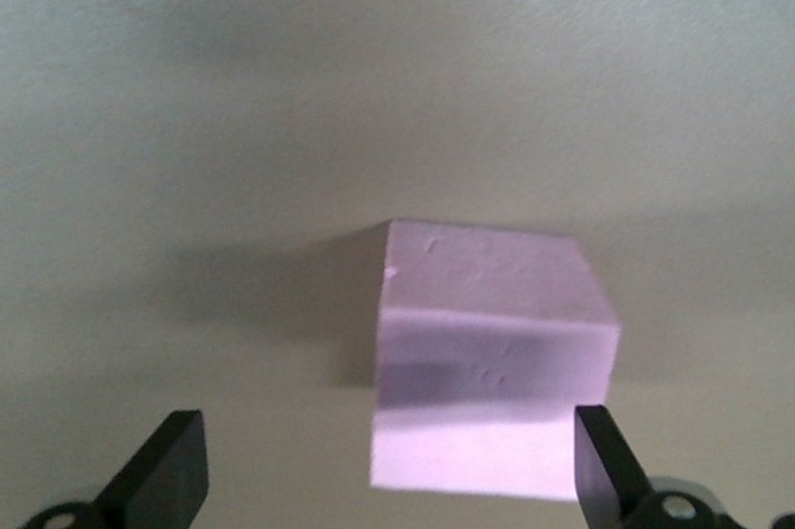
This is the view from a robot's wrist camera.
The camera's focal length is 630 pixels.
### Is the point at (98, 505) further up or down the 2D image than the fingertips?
down

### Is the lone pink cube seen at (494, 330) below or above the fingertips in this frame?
above

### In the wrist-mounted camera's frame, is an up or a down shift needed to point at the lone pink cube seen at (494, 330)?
up

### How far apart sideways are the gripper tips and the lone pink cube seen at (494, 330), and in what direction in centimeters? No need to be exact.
right: 3

